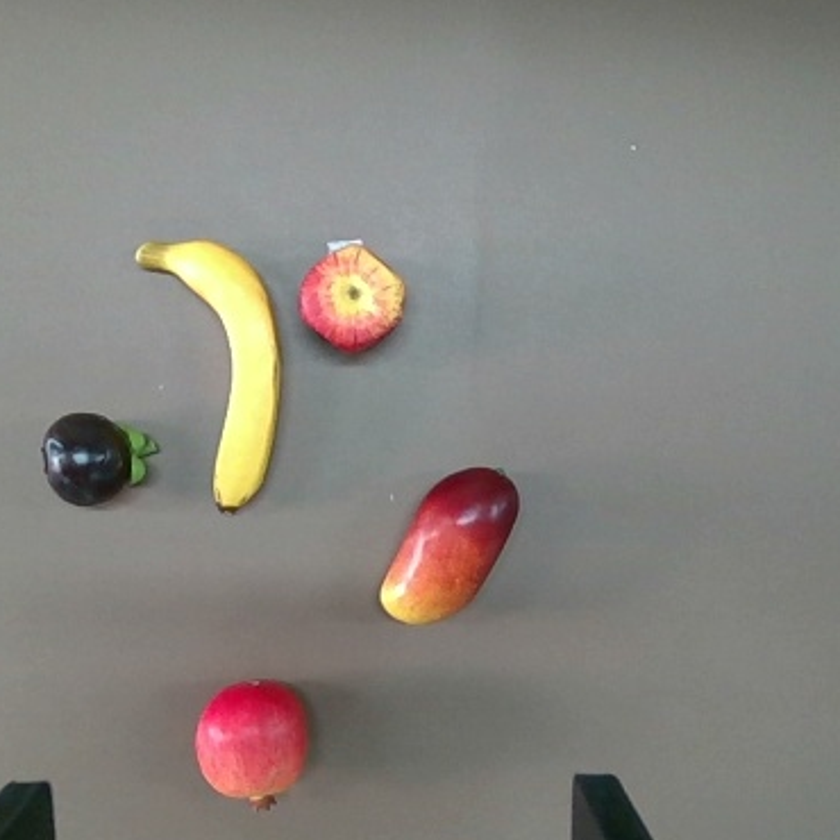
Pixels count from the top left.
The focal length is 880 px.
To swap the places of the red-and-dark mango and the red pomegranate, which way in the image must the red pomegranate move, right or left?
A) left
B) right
B) right
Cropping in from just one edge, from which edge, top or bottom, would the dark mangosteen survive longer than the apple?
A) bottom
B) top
B) top
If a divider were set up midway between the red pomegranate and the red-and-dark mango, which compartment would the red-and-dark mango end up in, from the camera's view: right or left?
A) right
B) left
A) right
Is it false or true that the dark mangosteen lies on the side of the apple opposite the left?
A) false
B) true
A) false
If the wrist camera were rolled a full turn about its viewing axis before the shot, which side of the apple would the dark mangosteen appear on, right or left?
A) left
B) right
A) left
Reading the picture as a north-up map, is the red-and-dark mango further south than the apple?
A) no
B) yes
B) yes
